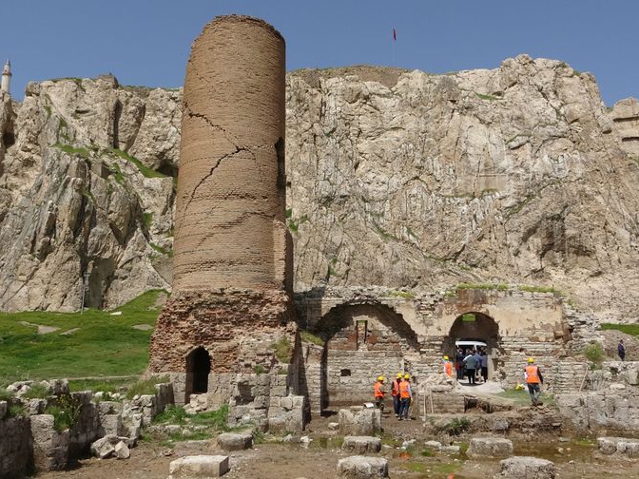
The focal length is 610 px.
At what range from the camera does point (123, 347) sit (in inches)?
1212

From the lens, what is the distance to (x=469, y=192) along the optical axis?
57.5 metres

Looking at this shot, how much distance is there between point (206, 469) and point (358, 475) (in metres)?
2.33

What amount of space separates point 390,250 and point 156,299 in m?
21.1

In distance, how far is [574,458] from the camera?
11.5 metres

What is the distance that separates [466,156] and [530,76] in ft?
37.1

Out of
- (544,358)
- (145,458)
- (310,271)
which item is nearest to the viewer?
(145,458)

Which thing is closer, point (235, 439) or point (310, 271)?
point (235, 439)

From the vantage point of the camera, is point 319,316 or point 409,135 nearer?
point 319,316

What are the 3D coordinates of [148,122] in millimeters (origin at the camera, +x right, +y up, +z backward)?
(-19318, 13292, -68625)

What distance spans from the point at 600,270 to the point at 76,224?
153ft

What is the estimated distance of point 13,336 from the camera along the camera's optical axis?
32688 millimetres

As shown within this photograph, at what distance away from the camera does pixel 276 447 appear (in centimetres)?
1241

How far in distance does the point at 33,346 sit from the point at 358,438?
76.2ft

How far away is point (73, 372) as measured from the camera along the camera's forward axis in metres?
22.6

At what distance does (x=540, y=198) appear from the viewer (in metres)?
56.1

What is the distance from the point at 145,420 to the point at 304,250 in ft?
138

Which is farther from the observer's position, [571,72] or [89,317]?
[571,72]

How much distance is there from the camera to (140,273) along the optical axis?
5453 centimetres

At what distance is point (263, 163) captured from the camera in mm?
19906

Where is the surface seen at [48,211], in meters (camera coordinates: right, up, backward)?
(-23.31, 2.42, -52.25)

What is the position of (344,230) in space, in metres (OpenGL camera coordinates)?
(2.36, 0.85, -56.78)

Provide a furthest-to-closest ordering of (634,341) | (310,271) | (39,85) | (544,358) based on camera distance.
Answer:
(39,85) > (310,271) > (634,341) > (544,358)
